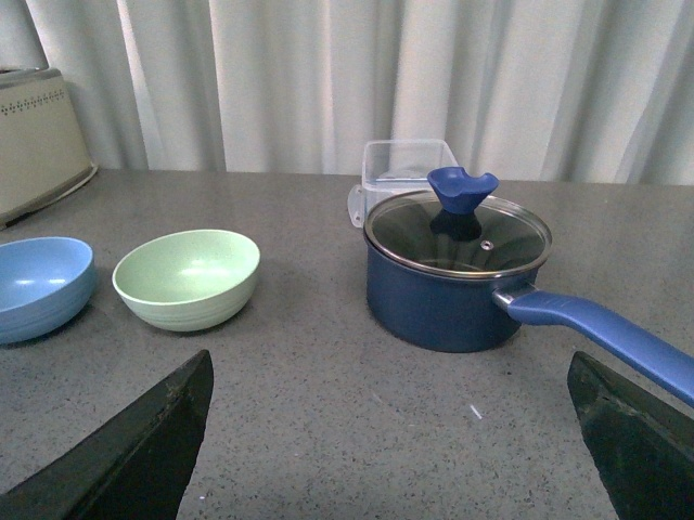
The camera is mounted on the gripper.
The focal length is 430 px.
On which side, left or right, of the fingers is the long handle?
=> Right
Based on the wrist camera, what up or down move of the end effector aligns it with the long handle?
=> Down by 9.5 centimeters
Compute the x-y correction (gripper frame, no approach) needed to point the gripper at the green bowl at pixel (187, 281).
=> Left by 17.9 centimeters, then down by 17.4 centimeters
